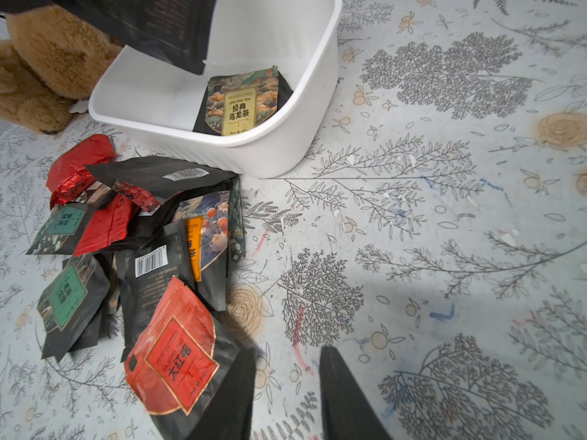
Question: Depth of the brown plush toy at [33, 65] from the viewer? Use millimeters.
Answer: 325 mm.

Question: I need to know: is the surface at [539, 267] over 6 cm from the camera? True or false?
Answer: True.

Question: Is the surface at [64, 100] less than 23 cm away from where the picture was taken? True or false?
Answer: False.

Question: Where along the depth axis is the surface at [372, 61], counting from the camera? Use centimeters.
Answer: 24.1 cm.

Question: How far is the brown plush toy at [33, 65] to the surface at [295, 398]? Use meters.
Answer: 0.496 m.

